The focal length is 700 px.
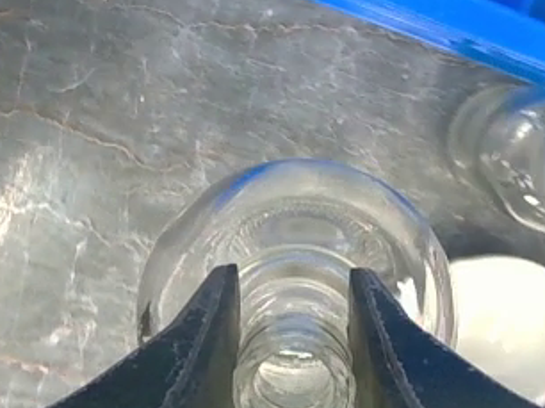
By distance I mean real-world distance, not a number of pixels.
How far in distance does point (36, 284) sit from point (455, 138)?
166 millimetres

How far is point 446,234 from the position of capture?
0.880 feet

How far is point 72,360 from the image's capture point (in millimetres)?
272

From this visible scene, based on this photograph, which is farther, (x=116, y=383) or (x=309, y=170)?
(x=309, y=170)

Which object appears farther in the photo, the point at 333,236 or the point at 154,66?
the point at 154,66

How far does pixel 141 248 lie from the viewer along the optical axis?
0.264 meters

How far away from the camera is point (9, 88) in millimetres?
250

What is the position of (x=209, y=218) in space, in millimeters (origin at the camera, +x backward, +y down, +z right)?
(-166, 3, -15)

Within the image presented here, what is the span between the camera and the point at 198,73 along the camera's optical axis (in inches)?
9.92

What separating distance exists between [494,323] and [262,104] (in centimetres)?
12.0

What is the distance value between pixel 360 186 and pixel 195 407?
0.098 meters

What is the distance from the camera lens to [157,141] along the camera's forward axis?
0.256 metres

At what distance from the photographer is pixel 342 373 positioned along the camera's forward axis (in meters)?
0.150

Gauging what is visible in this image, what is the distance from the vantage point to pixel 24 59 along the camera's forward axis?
0.816ft

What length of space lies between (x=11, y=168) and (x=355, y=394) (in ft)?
0.543

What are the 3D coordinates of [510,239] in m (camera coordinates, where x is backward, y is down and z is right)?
(-0.269, 0.014, 0.094)

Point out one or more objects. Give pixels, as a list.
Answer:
- round-bodied clear glass flask (287, 228)

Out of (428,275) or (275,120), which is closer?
(428,275)
